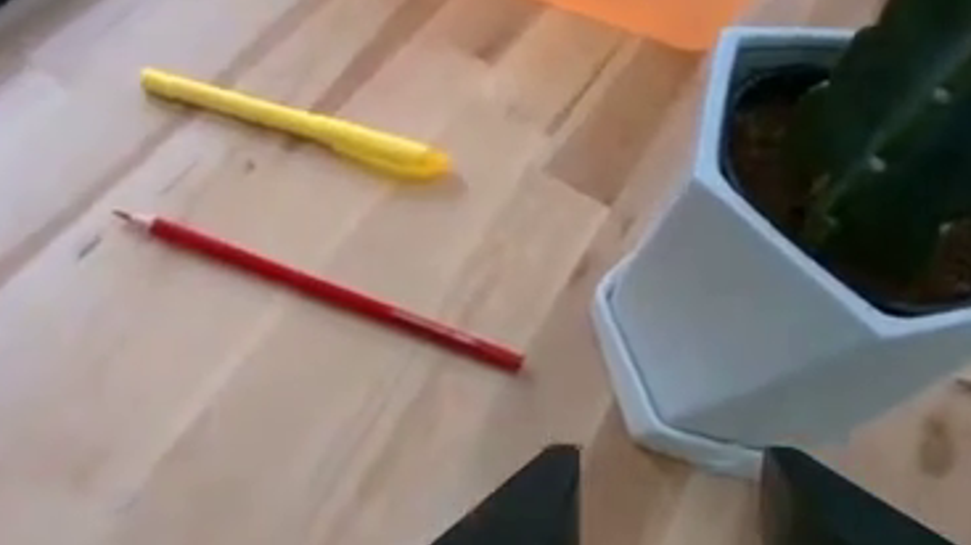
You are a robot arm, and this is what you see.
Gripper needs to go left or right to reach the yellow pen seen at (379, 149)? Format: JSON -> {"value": "left"}
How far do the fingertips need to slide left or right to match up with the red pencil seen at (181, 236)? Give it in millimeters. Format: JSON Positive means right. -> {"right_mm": -182}
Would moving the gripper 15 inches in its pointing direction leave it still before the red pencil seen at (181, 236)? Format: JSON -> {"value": false}
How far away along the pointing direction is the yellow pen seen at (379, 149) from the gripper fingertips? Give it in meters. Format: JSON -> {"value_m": 0.302}
